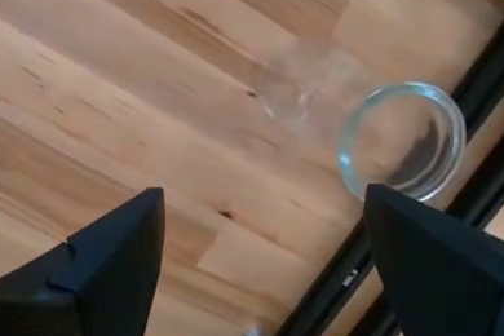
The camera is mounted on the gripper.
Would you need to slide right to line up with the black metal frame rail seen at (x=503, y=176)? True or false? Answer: True
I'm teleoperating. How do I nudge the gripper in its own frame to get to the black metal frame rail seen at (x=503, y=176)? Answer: 18.8 cm right; 8.0 cm down; 17.4 cm forward
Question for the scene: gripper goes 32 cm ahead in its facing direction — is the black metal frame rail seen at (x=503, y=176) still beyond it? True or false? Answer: False
